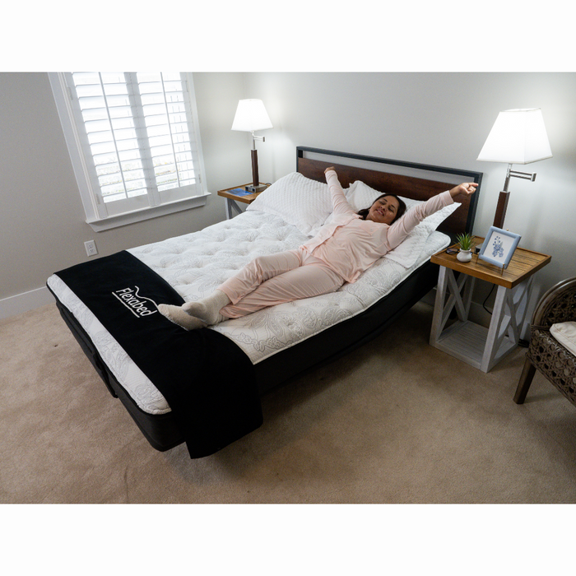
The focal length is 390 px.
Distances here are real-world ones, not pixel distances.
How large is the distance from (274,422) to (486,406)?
1.03 m

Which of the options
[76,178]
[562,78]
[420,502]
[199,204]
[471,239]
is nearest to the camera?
[420,502]

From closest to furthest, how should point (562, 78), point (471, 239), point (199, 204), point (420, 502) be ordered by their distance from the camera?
1. point (420, 502)
2. point (562, 78)
3. point (471, 239)
4. point (199, 204)

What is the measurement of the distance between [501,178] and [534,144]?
1.30 ft

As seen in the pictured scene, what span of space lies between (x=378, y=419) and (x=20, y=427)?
1697 millimetres

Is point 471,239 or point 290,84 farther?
point 290,84

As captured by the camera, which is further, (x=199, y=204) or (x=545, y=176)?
(x=199, y=204)

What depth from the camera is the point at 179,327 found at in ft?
5.34

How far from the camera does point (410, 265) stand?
2.11 m

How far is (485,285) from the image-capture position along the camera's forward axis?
2.43 metres

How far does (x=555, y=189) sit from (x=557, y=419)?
3.71ft

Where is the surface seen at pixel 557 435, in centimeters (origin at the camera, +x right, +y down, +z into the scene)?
(120, 66, 174)

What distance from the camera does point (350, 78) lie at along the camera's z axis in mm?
2664

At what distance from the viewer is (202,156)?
336 centimetres

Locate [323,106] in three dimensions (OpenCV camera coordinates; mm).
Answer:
(266, -1350, 2916)

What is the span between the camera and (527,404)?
191cm

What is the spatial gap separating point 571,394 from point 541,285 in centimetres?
84

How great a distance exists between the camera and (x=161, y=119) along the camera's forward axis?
2.99 m

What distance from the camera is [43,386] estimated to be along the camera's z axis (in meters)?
2.10

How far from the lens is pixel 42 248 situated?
2.73 m

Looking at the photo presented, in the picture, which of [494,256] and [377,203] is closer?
[494,256]

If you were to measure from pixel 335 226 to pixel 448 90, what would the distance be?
3.30 feet

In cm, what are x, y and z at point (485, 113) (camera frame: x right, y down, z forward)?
(108, -95, 214)
